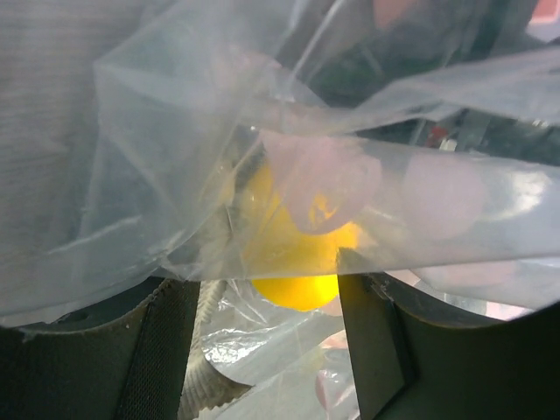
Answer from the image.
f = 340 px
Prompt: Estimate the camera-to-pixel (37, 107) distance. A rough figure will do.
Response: 0.14m

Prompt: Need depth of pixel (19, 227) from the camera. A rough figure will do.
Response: 0.14m

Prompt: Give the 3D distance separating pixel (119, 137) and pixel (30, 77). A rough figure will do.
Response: 0.04m

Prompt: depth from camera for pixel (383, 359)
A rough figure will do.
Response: 0.08m

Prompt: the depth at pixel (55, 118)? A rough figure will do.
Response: 0.14m

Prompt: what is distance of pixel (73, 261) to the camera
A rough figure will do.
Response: 0.15m

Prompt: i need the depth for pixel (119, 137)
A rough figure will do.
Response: 0.16m

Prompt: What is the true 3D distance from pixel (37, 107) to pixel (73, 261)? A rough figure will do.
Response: 0.07m

